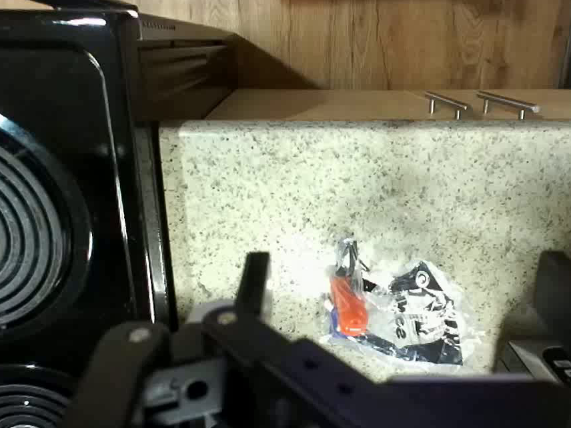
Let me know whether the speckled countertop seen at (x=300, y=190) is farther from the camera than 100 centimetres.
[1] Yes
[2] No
2
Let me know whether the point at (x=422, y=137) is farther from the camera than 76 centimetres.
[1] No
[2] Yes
1
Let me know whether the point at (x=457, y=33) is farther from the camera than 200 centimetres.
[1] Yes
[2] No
2
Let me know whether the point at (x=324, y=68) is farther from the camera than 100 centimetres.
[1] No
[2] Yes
2
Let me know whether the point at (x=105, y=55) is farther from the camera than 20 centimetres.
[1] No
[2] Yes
2
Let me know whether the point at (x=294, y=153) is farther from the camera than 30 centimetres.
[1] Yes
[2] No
1
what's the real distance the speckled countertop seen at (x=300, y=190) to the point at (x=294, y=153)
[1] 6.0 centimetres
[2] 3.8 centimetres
2
